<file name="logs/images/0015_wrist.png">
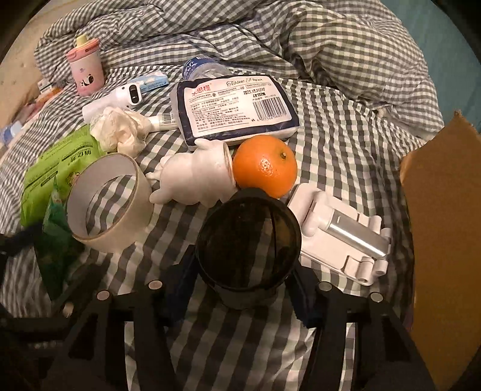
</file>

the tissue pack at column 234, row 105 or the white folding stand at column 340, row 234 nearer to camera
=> The white folding stand.
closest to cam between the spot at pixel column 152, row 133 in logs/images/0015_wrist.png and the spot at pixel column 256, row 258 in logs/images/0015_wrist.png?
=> The spot at pixel column 256, row 258 in logs/images/0015_wrist.png.
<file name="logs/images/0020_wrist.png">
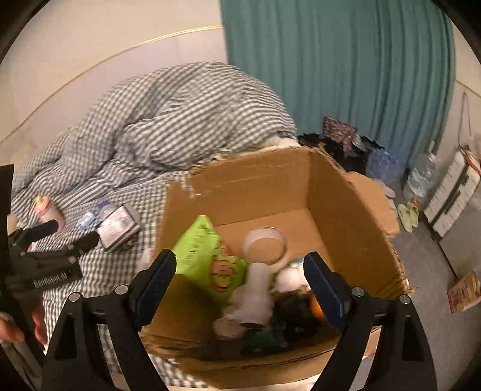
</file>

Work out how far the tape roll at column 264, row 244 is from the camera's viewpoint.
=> About 13.5 inches.
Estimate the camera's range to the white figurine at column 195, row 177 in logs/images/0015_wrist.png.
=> About 5.2 inches.
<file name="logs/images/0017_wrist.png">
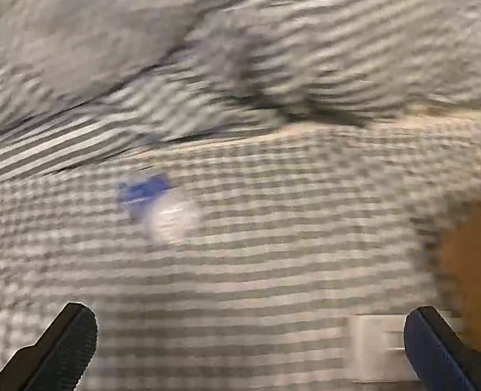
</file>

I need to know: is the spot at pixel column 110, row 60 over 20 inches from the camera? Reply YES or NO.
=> NO.
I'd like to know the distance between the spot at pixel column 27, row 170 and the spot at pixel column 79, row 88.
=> About 5.9 inches.
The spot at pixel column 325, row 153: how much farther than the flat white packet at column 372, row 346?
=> About 6.5 inches.
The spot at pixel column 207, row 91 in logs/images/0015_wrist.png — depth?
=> About 6.5 inches.
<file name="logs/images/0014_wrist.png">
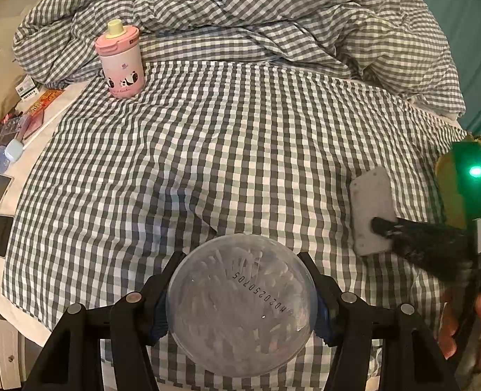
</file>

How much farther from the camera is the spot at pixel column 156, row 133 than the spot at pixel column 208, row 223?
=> About 1.7 inches.
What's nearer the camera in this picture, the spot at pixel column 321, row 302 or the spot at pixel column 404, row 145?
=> The spot at pixel column 321, row 302.
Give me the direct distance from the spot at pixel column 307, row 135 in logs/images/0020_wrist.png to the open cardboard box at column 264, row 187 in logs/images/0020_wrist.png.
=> About 65.4 inches.
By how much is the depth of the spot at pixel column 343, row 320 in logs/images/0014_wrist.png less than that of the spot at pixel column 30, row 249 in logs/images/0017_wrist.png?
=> 13.6 inches.
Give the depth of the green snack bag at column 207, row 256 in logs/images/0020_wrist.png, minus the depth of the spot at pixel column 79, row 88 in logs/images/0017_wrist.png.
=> -7.5 inches.
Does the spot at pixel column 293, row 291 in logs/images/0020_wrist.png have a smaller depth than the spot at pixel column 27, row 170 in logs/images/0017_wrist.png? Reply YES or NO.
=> YES.
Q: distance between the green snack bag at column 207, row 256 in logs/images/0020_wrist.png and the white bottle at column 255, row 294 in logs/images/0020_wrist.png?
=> About 3.3 inches.
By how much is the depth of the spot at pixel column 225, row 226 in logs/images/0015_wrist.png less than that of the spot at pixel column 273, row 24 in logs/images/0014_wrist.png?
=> 9.4 inches.
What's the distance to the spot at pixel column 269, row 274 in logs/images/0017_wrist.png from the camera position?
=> About 14.8 inches.
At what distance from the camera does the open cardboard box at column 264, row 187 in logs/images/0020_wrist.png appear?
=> About 13.5 inches.
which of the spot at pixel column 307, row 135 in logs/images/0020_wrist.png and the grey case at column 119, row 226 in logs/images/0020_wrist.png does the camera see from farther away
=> The spot at pixel column 307, row 135 in logs/images/0020_wrist.png.
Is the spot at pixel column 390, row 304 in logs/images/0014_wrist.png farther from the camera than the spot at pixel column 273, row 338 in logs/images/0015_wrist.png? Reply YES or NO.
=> YES.
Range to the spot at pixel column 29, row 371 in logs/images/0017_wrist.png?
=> About 2.9 inches.
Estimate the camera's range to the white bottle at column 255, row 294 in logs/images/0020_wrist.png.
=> About 9.0 inches.
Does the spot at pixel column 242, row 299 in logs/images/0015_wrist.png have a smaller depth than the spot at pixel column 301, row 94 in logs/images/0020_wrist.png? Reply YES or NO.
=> YES.
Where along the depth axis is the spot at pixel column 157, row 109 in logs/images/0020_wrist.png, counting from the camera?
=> About 19.7 inches.
